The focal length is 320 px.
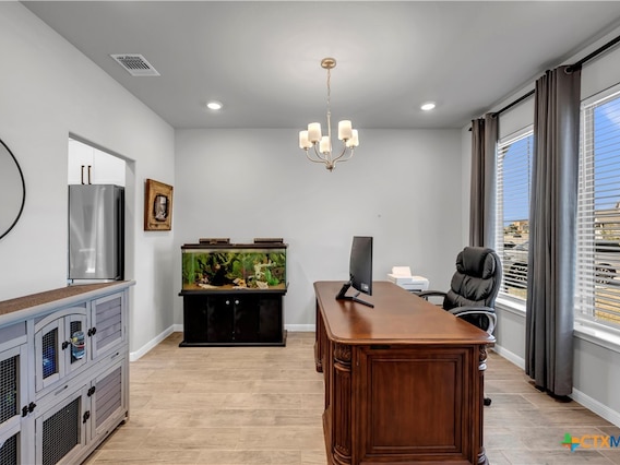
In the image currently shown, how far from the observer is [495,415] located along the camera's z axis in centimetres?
243

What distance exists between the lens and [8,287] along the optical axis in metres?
1.84

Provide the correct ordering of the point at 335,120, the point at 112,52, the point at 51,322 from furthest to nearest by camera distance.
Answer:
the point at 335,120
the point at 112,52
the point at 51,322

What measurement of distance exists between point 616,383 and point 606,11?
250 cm

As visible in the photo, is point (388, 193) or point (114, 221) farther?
point (388, 193)

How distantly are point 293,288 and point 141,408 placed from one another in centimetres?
235

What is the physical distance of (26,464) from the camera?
4.79 ft

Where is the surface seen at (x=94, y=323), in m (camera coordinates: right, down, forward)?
(-1.31, 0.55, 1.94)

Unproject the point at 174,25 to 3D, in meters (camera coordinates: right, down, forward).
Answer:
(-0.94, -1.42, 2.20)

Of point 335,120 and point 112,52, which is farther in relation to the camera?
point 335,120

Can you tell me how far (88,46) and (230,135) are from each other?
211cm

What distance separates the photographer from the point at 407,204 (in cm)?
454

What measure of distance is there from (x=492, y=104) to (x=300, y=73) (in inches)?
90.4

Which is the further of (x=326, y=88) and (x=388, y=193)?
(x=388, y=193)

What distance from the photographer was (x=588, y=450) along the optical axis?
2054 mm

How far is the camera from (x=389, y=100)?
351 centimetres

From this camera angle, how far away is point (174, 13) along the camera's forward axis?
2083mm

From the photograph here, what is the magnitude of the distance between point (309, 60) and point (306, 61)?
0.11 ft

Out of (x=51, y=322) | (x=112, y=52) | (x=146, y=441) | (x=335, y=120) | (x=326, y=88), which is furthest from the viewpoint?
(x=335, y=120)

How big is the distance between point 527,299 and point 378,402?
2088mm

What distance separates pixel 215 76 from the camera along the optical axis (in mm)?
2940

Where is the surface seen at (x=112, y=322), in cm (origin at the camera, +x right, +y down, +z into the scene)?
(-132, 60, 214)

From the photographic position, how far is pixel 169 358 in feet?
11.5
